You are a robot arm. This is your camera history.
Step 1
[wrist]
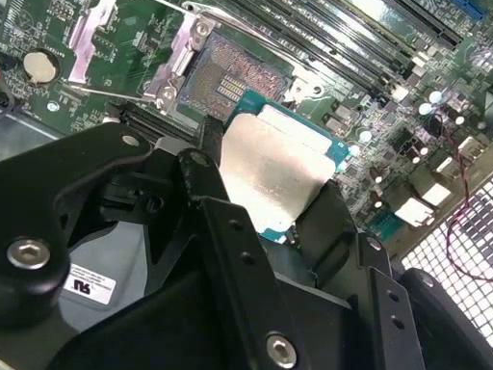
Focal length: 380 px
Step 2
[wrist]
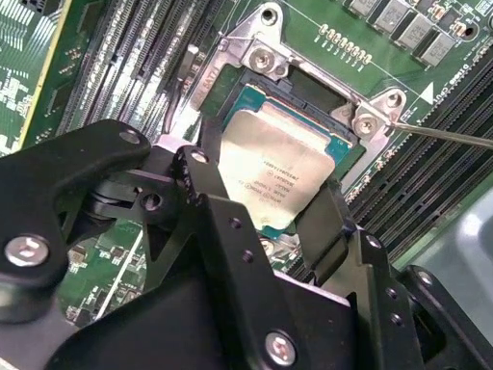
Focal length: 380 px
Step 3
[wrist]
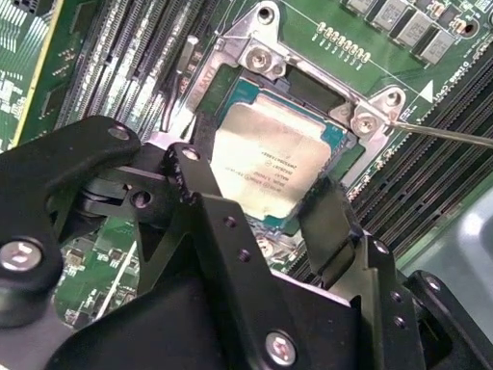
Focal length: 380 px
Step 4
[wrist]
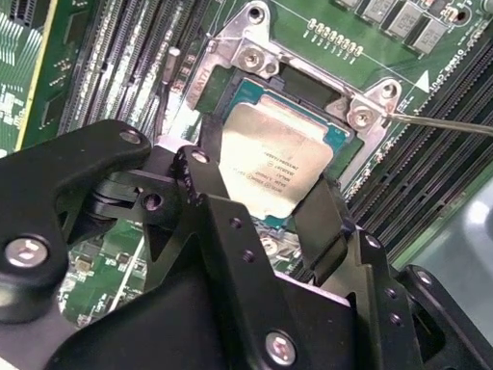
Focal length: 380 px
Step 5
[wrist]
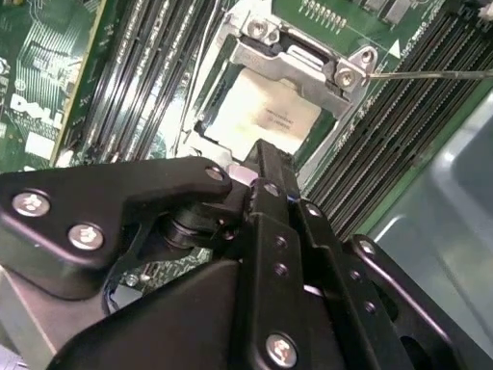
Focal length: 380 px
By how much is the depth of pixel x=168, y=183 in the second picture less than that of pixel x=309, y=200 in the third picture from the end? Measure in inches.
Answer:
2
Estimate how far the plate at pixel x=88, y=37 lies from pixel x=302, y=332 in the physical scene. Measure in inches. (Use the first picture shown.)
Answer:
7
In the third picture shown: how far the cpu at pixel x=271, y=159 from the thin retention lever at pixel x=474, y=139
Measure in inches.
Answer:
3
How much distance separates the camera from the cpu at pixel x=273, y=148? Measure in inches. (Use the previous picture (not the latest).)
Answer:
6
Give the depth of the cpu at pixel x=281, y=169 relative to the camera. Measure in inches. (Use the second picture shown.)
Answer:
6
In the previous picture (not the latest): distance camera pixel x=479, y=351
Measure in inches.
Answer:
4
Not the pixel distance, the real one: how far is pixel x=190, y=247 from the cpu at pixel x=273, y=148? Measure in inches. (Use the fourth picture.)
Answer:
3
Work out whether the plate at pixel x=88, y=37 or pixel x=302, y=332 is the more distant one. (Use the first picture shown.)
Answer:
plate at pixel x=88, y=37
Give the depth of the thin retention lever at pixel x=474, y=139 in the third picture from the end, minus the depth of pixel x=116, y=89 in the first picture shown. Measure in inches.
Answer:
-4
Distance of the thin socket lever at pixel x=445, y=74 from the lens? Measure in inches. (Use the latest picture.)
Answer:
7
